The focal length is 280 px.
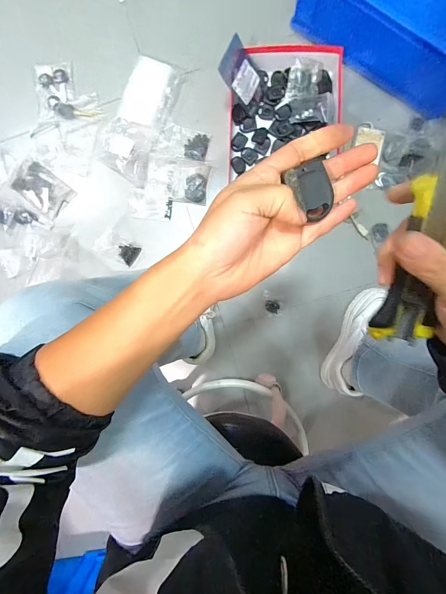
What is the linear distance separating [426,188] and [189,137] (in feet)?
2.02

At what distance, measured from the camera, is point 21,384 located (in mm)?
176

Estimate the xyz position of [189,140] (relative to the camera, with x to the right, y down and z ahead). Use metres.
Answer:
(-0.079, -0.364, 0.641)

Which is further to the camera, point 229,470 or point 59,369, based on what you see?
point 229,470

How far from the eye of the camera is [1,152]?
2.193 feet

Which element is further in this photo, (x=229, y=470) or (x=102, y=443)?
(x=229, y=470)

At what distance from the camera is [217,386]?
583mm

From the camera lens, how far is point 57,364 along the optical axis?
0.18m

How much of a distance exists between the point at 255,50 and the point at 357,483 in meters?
0.81

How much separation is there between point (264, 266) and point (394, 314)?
0.10 m

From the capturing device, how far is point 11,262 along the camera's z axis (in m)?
0.67

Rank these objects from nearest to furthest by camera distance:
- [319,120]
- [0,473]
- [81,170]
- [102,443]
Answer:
[0,473] < [102,443] < [319,120] < [81,170]

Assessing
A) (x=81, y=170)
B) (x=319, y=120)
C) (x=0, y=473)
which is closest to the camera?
(x=0, y=473)

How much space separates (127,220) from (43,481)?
0.56 metres

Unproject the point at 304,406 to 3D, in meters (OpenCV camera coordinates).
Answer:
(0.197, 0.264, 0.665)

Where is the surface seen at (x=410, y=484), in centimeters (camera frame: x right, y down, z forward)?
(19.4, 19.5, 28.6)

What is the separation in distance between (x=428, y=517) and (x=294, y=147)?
14.15 inches

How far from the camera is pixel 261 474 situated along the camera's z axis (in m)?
0.37

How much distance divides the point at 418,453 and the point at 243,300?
17.44 inches

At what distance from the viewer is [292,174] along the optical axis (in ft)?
0.61

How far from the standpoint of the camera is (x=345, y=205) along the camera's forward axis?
0.648 ft

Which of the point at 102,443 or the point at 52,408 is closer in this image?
the point at 52,408

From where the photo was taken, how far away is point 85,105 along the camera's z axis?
2.097 ft
